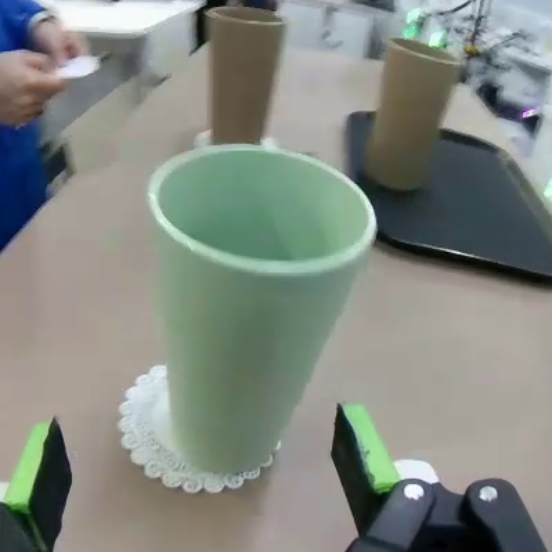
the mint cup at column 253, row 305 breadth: 7.7 centimetres
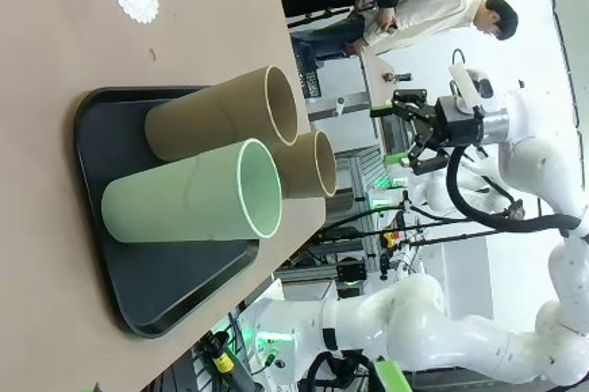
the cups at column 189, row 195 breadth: 7.3 centimetres
